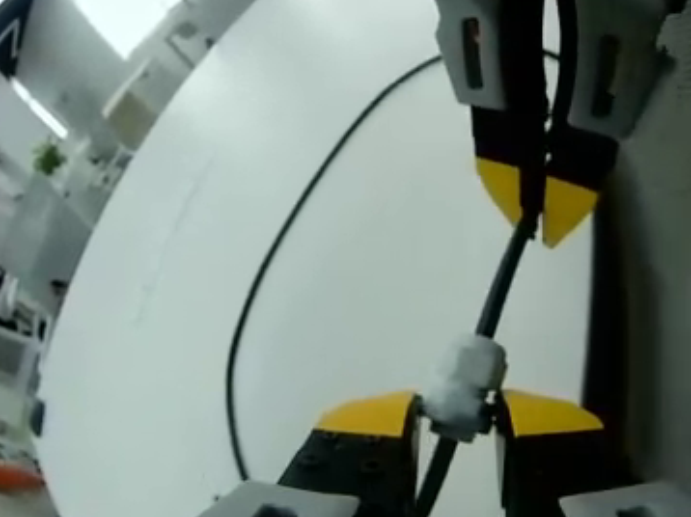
Along the optical axis, what's the offset from the spot at pixel column 547, row 164 to the spot at pixel column 350, row 257? -> 21.5 cm
How far off is the spot at pixel column 294, row 402 from whoever took this picture? -> 30.7 cm
Is the spot at pixel column 182, row 39 set back farther from the camera than the spot at pixel column 518, row 280? Answer yes or no. -> yes
Depth of the spot at pixel column 230, row 245 from the viewer? -> 47.0 cm
does the spot at pixel column 442, row 176 exceed 20 cm in distance from the camera
Answer yes or no. -> yes
